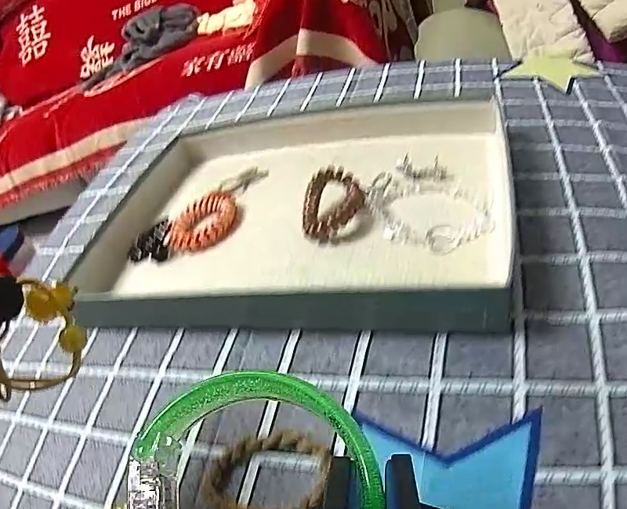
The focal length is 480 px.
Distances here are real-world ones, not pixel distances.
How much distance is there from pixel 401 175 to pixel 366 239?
0.072 m

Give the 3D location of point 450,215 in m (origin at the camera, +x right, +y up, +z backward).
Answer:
(0.085, 0.026, -0.297)

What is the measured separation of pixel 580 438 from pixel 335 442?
10.9 centimetres

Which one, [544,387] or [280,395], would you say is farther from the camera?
[544,387]

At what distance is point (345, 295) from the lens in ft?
0.746

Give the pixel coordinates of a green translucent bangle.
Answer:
[253, 381]

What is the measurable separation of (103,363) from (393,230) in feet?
0.671

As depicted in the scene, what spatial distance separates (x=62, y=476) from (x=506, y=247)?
0.907ft

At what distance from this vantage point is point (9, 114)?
1.845 meters

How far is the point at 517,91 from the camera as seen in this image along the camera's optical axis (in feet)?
1.371

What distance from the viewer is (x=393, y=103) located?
14.80 inches

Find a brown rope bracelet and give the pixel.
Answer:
(269,470)

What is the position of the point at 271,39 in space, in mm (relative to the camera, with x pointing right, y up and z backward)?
(-100, 477, -988)

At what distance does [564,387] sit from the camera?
0.190 metres

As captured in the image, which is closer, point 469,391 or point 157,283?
point 469,391

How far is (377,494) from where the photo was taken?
0.106 m

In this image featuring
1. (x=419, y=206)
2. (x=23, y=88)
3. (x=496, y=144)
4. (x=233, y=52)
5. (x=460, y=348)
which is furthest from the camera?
(x=23, y=88)

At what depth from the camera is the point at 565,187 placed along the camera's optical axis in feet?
0.964

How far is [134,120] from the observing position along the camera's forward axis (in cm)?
124.3
